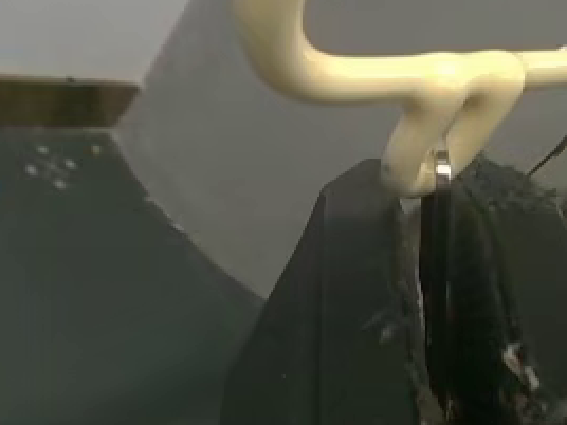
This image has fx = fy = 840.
Input: Depth estimate for the surface at x=517, y=273, please.
1: 0.05 metres 2: 0.07 metres
Output: 2
Input: How far does the surface at x=326, y=237 lie from the point of view of this shot?
1: 0.08 metres 2: 0.05 metres 3: 0.11 metres
Output: 1
Input: From where this photo was taken, how far away is the surface at x=400, y=282?
1: 0.11 metres 2: 0.07 metres
Output: 2
Input: How far back from the lens is the surface at x=434, y=239?
1: 0.08 metres 2: 0.12 metres
Output: 1
Input: How far is the surface at x=517, y=273 to the surface at x=326, y=237?
1: 0.02 metres 2: 0.04 metres 3: 0.07 metres 4: 0.03 metres
Output: 1
Input: Give me the range from the camera to the surface at x=502, y=299.
1: 0.07 metres 2: 0.65 metres 3: 0.31 metres 4: 0.15 metres
Output: 1
